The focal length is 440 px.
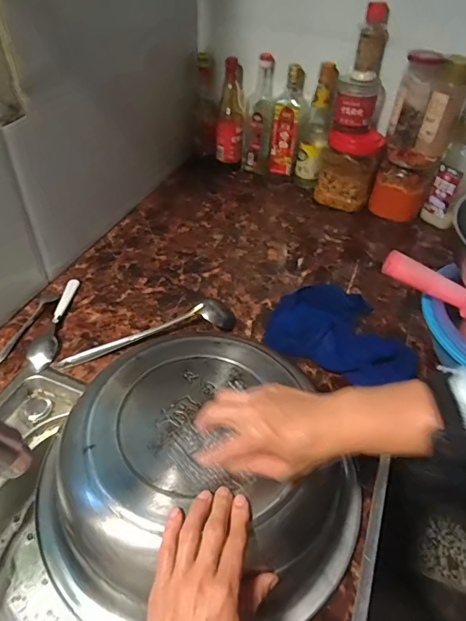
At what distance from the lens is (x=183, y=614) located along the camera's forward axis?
1.018ft

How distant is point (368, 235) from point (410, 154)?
176 mm

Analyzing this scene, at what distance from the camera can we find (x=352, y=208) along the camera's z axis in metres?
0.937

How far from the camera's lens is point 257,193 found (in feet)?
3.188

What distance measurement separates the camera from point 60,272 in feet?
2.488

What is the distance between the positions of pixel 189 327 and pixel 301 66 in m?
0.596

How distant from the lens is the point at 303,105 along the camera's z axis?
950mm

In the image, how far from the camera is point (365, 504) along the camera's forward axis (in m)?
0.496

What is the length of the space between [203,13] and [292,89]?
231mm

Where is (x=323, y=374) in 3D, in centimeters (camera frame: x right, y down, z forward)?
(13.2, 9.2, 63.2)

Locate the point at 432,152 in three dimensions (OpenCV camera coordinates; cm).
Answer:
(39.0, -30.8, 85.3)

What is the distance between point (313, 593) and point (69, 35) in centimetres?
103.1

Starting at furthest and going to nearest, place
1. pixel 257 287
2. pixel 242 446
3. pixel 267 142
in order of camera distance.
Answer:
pixel 267 142 → pixel 257 287 → pixel 242 446

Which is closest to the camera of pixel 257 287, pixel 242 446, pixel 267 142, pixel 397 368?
pixel 242 446

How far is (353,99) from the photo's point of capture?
0.842m

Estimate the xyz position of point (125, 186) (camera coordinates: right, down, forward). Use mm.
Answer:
(-240, -275, 970)

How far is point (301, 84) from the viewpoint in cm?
90.9

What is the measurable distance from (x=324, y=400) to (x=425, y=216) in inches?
27.34

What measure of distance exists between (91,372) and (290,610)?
0.381m

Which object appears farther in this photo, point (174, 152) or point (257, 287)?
point (174, 152)

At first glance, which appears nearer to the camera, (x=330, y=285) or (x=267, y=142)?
(x=330, y=285)

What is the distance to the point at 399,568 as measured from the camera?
117.8cm

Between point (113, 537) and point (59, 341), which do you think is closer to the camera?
point (113, 537)
